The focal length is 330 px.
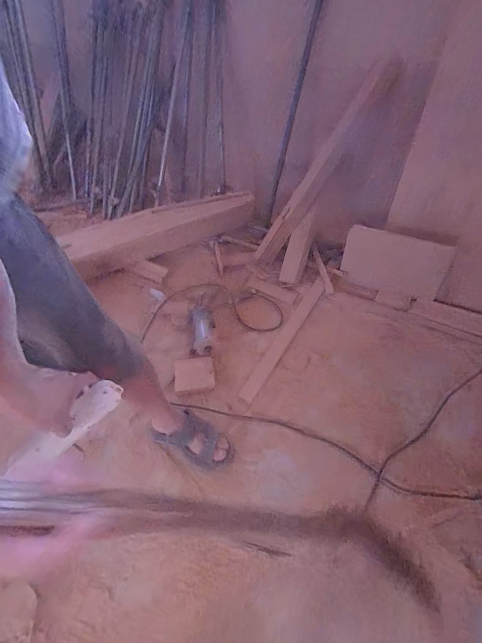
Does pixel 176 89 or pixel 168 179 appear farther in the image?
pixel 168 179

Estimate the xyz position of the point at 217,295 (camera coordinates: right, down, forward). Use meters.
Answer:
(-0.097, -0.112, 1.365)

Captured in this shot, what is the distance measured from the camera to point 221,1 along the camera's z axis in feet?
3.586

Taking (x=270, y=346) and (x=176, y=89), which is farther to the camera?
(x=176, y=89)

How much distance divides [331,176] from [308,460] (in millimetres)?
1011

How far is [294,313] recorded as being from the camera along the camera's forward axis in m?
1.315

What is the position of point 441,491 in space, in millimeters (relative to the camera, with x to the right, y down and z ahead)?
(514, 437, 842)

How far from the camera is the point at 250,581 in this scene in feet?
2.432

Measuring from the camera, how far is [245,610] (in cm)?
70.1

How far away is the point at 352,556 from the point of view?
0.736 meters

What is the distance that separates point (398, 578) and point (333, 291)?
946 millimetres

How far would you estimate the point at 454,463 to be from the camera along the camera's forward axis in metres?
0.898

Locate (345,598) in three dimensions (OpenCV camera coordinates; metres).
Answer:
(0.216, 0.570, 0.688)

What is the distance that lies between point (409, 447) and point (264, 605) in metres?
0.541

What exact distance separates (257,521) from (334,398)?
443mm

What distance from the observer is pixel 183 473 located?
2.961ft

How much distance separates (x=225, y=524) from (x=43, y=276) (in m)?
0.709

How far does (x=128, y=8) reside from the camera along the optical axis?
151.3cm

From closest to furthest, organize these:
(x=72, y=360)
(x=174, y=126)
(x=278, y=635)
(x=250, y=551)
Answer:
(x=72, y=360) → (x=278, y=635) → (x=250, y=551) → (x=174, y=126)

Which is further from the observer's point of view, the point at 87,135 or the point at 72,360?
the point at 87,135

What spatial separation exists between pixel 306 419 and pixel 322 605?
0.424 meters

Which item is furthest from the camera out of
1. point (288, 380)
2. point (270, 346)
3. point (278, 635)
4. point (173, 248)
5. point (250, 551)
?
point (173, 248)

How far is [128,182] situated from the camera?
6.116 ft
